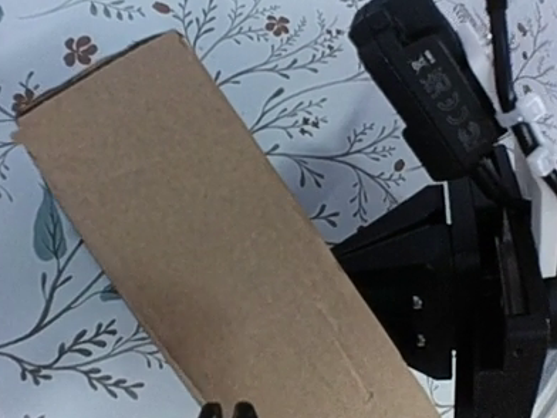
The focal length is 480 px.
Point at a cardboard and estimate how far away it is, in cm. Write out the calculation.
Pixel: (149, 161)
Edges: (170, 361), (329, 253)
Span in pixels = √((329 - 170)² + (361 - 253)²) = 192 px
Actual span ≈ 4.8 cm
Distance = focal length · actual span / span in pixels = 480 · 4.8 / 192 = 12.0 cm
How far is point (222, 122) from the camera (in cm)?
12.6
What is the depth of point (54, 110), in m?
0.12
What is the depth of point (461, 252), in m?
0.14
